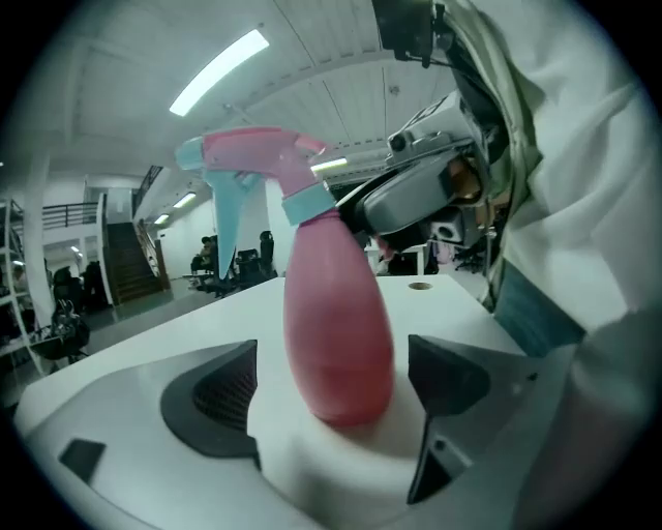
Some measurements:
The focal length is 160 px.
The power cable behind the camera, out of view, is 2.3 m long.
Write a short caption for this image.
A pink spray bottle between the jaws of a gripper.
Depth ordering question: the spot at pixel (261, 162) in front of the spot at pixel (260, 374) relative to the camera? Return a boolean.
True
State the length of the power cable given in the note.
2.3 m
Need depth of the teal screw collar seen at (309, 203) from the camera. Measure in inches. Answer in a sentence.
I'd estimate 3.1 inches.
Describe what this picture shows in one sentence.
A pink spray bottle with a light blue trigger stands on a white table between the open jaws of a gripper in a large indoor workspace.
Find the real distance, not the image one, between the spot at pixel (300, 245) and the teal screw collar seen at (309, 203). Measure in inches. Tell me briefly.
About 0.9 inches, straight-line.
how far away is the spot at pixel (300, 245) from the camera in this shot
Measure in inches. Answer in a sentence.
It's 3.1 inches away.
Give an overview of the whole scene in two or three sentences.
A fisheye view shows a pink spray bottle with light blue parts on a white table, framed by grey gripper jaws with black pads. Grey robotic equipment and pale draped fabric are on the right. Behind them is a bright indoor space with a staircase on the left, office chairs and ceiling lights.
